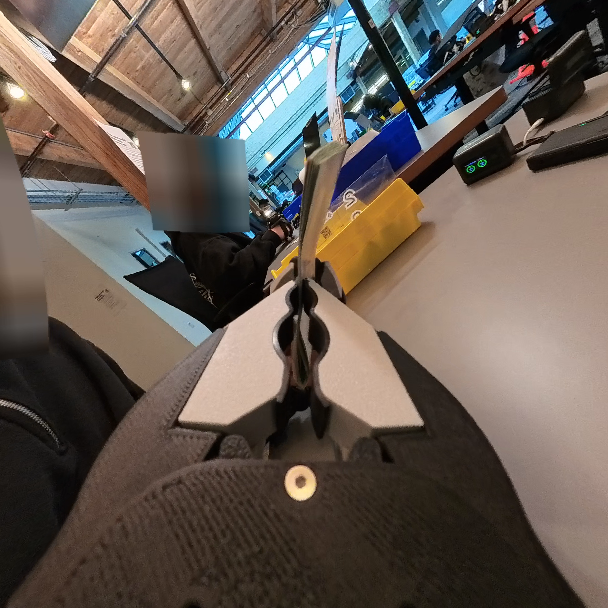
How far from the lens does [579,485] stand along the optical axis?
0.450 ft

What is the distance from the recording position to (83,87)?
8.800 feet

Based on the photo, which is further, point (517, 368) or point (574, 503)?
point (517, 368)

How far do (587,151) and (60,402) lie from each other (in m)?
0.663

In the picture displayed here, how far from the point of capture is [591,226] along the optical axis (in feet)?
0.808

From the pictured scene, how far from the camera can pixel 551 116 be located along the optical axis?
1.450 ft

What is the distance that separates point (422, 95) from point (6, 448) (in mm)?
3480

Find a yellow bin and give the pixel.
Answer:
[371,232]

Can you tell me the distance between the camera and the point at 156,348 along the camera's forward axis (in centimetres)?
377.3

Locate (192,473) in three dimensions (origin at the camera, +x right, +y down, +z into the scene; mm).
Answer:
(-22, 33, 51)

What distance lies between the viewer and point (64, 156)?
133.77 inches

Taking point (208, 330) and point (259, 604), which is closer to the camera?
point (259, 604)

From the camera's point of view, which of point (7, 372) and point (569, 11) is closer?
point (7, 372)

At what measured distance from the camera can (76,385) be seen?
0.976 ft

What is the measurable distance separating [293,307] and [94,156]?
214.0 cm

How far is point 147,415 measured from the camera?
0.214 ft

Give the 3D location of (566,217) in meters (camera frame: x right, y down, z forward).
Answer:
(0.273, -0.089, 0.273)

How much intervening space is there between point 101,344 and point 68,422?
419.2 cm
